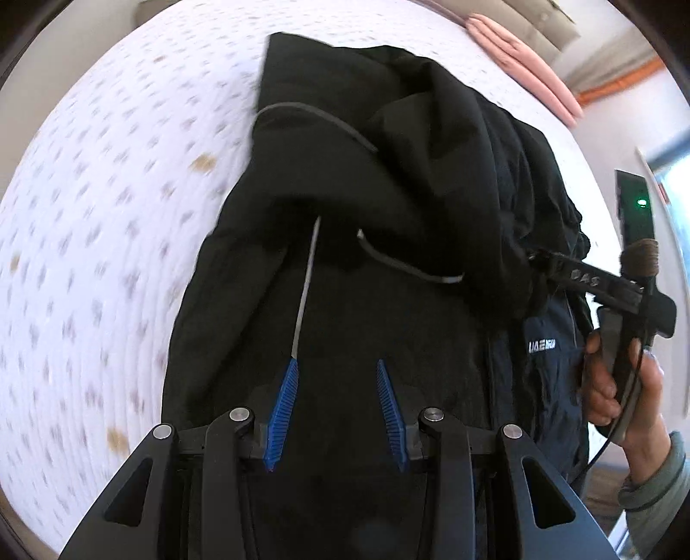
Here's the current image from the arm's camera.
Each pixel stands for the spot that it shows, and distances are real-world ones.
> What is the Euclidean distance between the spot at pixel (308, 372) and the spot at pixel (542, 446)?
It's about 277 mm.
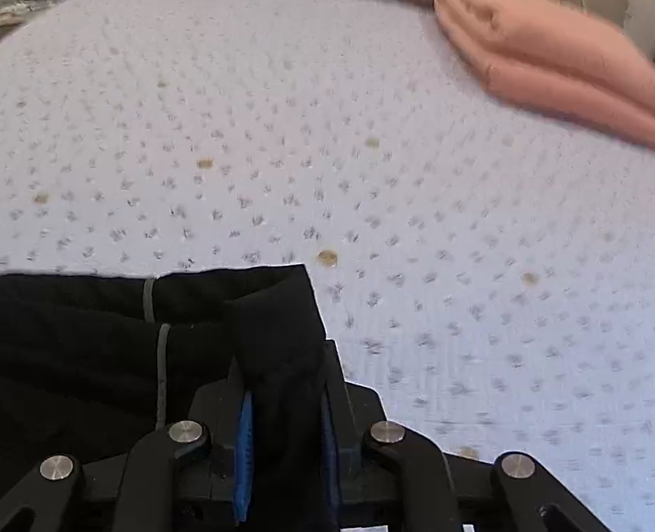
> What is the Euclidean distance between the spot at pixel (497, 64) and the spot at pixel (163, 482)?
It's about 894 mm.
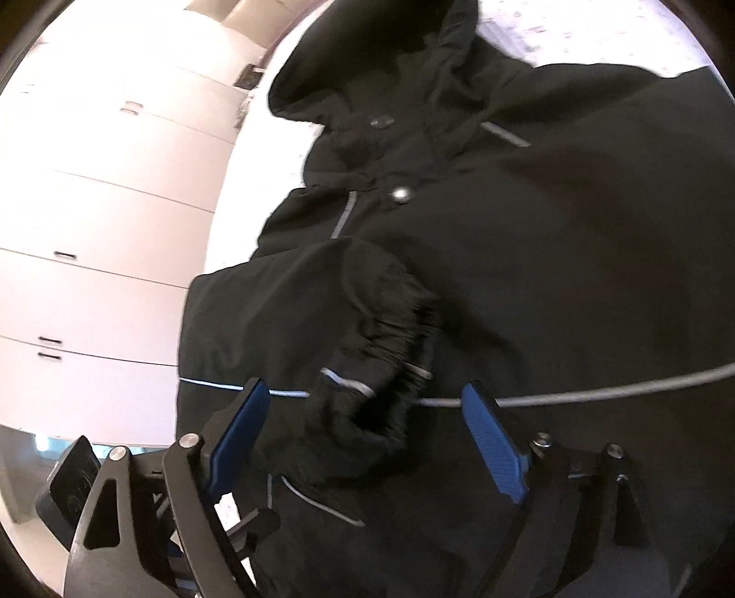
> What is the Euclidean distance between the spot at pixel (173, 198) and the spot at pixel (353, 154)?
It's about 1402 mm.
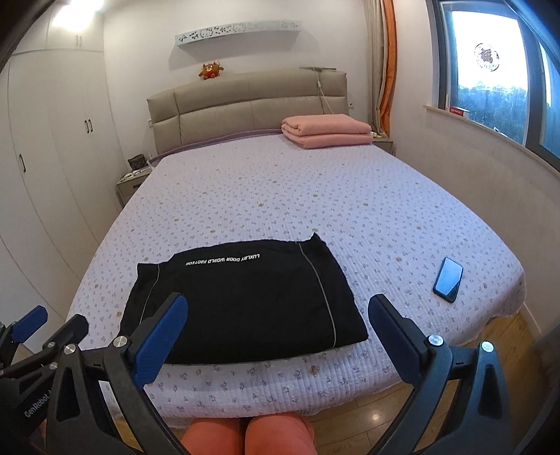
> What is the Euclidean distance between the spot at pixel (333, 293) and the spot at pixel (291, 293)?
It's about 79 mm.
